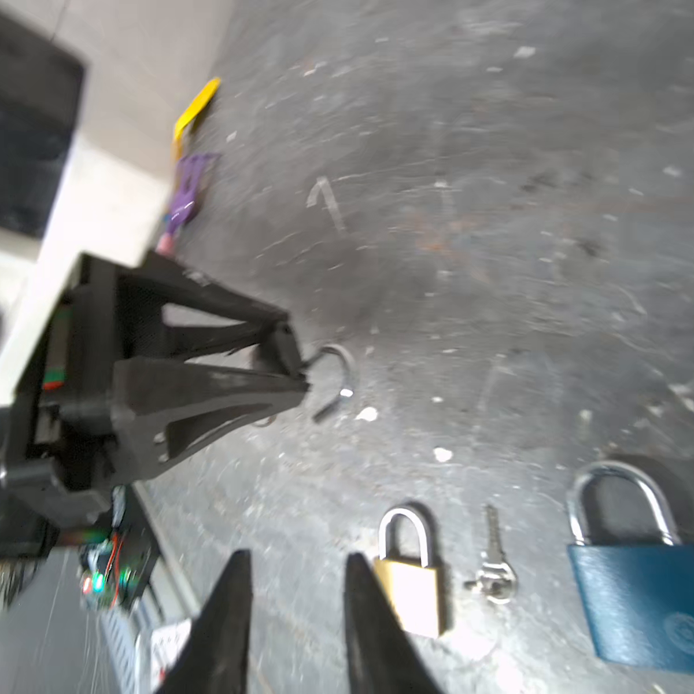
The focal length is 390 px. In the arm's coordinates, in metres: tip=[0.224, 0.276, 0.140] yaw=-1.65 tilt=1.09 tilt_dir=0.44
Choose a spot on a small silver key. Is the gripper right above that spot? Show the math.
Small silver key: at (494, 582)
Where the gripper would land: (484, 547)
Offset right in the picture ≈ 0.002 m
Offset up in the picture ≈ -0.013 m
Picture right, in the arm's axes = (cos(yaw), sin(yaw)) = (cos(-1.65), sin(-1.65)) = (-0.079, -0.997)
Picture up, in the arm's axes = (-sin(yaw), cos(yaw)) = (0.997, -0.079)
Move = offset right × picture right + offset up × picture up = 0.002 × (-0.079, -0.997) + (-0.013) × (0.997, -0.079) = (-0.013, -0.001) m
New position = tip + move = (0.224, 0.276) + (-0.013, -0.001) = (0.211, 0.275) m
Distance to move = √((-0.013)² + (-0.001)²) = 0.013 m
Lined up (within 0.02 m)? 0.013 < 0.02, so yes
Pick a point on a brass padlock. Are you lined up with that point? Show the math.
Brass padlock: at (409, 582)
Where the gripper would land: (484, 547)
Offset right in the picture ≈ -0.036 m
Offset up in the picture ≈ -0.015 m
Picture right, in the arm's axes = (cos(yaw), sin(yaw)) = (cos(-1.65), sin(-1.65)) = (-0.079, -0.997)
Picture up, in the arm's axes = (-sin(yaw), cos(yaw)) = (0.997, -0.079)
Move = offset right × picture right + offset up × picture up = -0.036 × (-0.079, -0.997) + (-0.015) × (0.997, -0.079) = (-0.012, 0.037) m
New position = tip + move = (0.224, 0.276) + (-0.012, 0.037) = (0.212, 0.313) m
Distance to move = √((-0.012)² + 0.037²) = 0.039 m
Lined up (within 0.02 m)? 0.039 ≥ 0.02, so no
